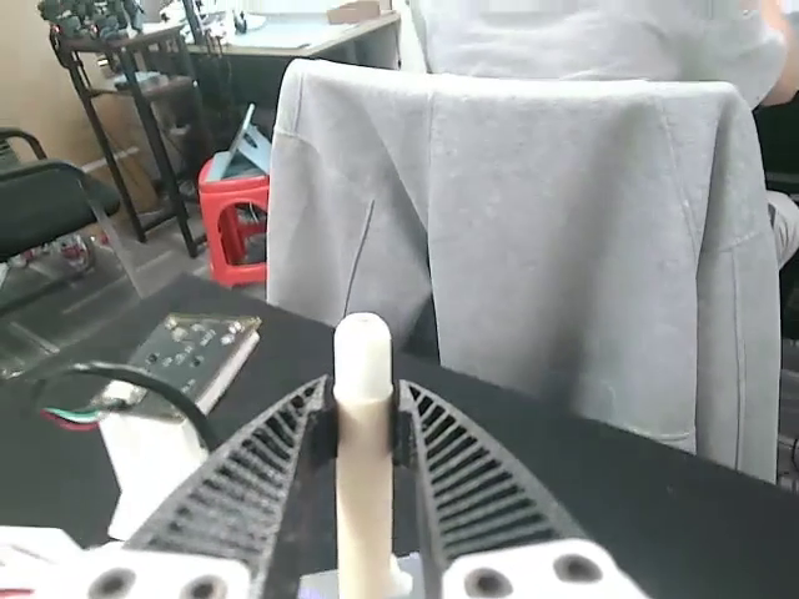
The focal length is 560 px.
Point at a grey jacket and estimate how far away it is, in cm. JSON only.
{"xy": [562, 225], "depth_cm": 51.6}
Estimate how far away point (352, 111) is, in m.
0.581
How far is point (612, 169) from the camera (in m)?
0.478
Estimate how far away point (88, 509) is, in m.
0.436
